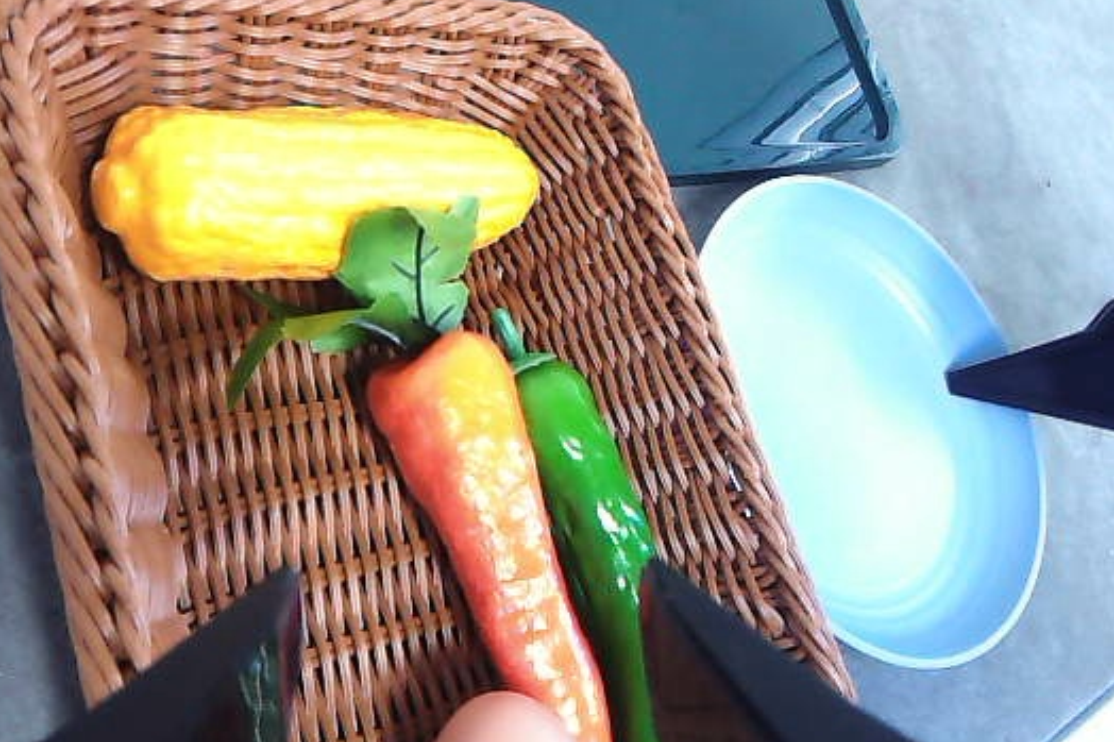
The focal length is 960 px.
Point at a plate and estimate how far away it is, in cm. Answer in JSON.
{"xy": [908, 479], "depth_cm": 42.9}
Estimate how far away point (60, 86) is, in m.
0.23
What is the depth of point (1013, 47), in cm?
63.5
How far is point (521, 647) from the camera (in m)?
0.27
